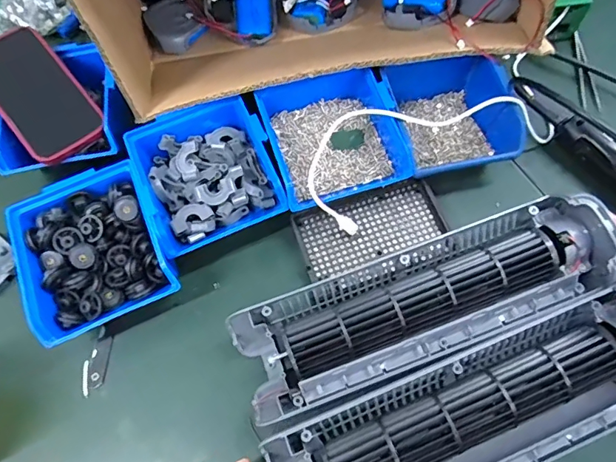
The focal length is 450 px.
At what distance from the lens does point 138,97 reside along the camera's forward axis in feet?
1.399

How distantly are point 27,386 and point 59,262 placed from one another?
0.115 meters

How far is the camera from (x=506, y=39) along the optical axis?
45.3 cm

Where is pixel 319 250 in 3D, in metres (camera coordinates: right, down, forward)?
(0.011, 0.018, 0.423)

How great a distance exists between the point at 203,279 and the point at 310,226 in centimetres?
11.4

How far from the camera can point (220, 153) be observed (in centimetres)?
45.1

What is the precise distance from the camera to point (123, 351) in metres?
0.411

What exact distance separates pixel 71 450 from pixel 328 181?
0.322 metres

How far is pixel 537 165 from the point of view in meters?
0.469

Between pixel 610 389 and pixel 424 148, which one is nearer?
pixel 610 389

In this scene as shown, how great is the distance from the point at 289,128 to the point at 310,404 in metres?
0.267

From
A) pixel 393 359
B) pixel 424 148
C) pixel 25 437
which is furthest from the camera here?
pixel 424 148

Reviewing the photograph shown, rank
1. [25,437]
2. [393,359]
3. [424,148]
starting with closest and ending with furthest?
[393,359]
[25,437]
[424,148]

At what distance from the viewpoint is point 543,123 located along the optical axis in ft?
1.530

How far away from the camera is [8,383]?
0.412 meters

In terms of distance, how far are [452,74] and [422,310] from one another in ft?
0.846

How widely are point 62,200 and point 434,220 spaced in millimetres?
344

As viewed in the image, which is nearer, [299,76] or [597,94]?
[299,76]

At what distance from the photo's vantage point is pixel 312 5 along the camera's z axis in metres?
0.503

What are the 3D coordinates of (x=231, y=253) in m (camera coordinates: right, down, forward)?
(-0.075, 0.021, 0.442)

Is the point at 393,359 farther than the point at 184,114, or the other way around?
the point at 184,114

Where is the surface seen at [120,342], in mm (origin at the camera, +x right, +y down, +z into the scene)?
(-169, 101, 414)

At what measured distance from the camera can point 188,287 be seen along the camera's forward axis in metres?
0.432
